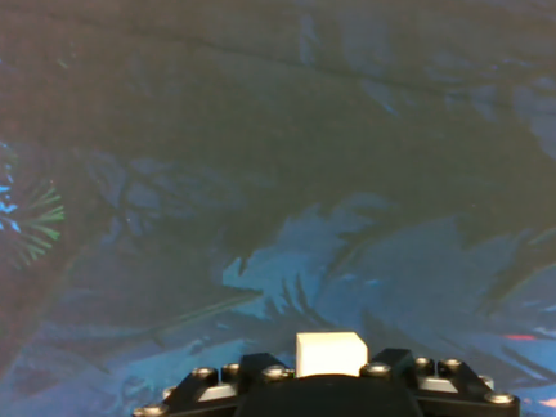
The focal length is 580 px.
depth of the spot at (367, 117) ... 30.2 cm
the spot at (102, 64) depth estimate ... 29.7 cm
the spot at (61, 274) → the spot at (79, 153) length ... 5.9 cm
the spot at (111, 339) depth (from camera) ... 29.3 cm
camera-to-spot at (61, 274) distance ... 29.4 cm
